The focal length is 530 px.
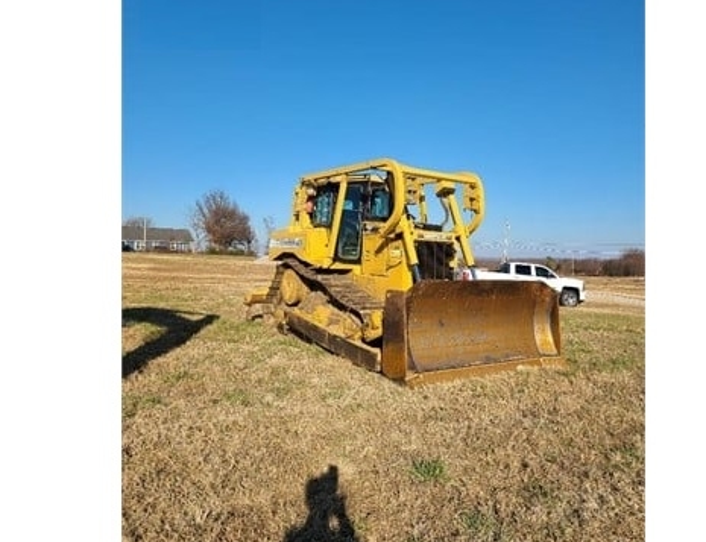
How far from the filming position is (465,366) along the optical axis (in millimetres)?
5815

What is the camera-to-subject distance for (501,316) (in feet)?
21.4

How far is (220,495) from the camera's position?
3145 mm

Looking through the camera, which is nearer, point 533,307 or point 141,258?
point 533,307

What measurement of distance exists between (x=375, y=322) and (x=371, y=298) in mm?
816

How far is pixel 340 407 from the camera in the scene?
191 inches

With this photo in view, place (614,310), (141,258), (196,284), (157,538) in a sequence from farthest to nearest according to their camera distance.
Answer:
(141,258) → (196,284) → (614,310) → (157,538)

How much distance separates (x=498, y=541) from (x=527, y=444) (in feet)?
4.53

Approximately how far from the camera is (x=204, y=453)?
3760 mm

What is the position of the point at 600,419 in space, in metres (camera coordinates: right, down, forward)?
(2.18, 1.31, 4.54)

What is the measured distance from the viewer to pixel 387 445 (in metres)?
3.94

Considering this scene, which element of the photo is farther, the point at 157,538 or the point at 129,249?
the point at 129,249

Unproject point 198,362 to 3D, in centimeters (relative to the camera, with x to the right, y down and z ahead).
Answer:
(-185, 109, 649)

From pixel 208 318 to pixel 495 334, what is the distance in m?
6.06

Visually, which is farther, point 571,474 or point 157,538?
point 571,474

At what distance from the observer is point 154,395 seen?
16.7 ft

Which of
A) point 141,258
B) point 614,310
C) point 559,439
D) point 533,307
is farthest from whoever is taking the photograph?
point 141,258

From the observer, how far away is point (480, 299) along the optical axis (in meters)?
6.29

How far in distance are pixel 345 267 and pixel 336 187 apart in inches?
54.4

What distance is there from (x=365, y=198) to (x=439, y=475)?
5.34 meters

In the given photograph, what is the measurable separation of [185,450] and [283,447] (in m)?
0.67

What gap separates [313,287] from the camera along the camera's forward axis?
8595mm

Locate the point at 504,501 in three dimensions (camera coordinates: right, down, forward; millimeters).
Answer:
(896, 1364, 3071)
